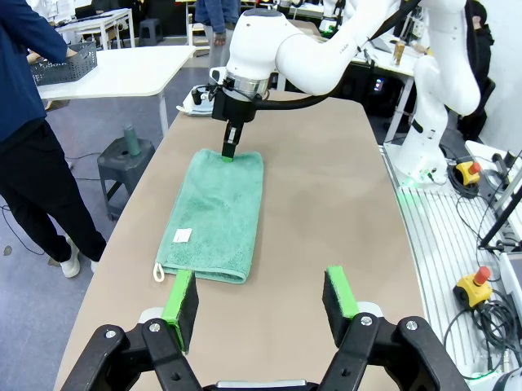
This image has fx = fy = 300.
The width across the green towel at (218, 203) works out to 6.6 in.
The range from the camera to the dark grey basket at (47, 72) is 40.2 in.
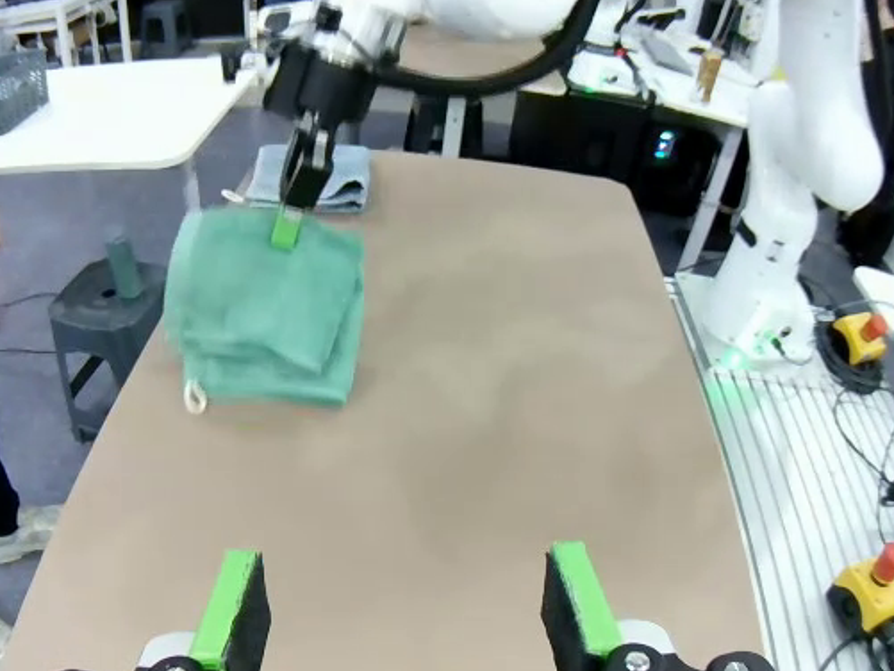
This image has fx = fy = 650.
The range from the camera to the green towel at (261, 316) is 22.6 in.
